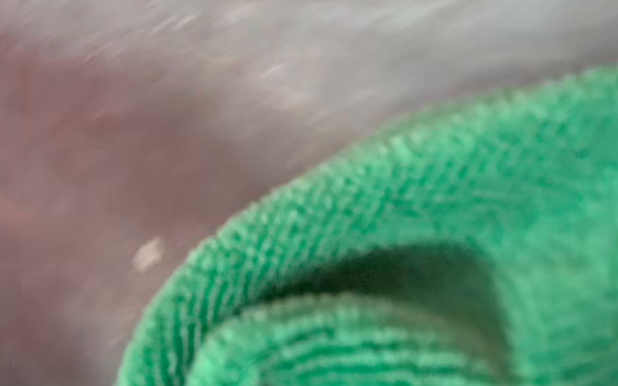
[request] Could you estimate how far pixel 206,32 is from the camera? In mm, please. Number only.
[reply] 151
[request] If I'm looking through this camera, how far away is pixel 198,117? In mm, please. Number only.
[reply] 148
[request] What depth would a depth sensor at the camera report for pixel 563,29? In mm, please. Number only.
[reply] 104
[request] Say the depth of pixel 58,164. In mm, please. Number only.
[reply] 180
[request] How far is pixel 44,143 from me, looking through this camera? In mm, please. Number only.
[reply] 186
